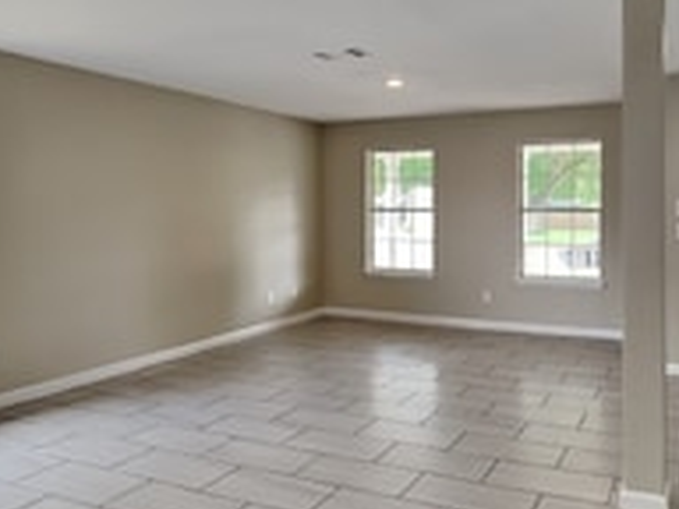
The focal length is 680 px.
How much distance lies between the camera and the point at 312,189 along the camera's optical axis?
26.1 ft

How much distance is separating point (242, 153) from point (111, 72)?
66.4 inches

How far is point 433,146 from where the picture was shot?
718 centimetres

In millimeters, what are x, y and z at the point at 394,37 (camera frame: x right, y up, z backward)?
(416, 1310, -4148)

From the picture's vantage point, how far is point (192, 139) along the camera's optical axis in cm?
636

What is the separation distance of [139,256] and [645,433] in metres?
4.30

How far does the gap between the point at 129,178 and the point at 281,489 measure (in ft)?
11.0

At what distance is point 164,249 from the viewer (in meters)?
6.09

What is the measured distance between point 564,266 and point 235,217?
128 inches

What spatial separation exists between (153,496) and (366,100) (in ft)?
14.0

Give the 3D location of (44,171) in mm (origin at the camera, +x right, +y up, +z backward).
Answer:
(-1915, 563, -5116)

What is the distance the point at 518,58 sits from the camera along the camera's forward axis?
4.56 meters

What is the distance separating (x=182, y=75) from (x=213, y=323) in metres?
2.30

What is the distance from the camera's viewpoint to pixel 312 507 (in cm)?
298

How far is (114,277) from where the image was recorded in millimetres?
5643

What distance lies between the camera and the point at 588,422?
389cm

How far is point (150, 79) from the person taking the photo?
226 inches

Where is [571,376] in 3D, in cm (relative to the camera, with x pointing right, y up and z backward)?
(186, -94, -497)
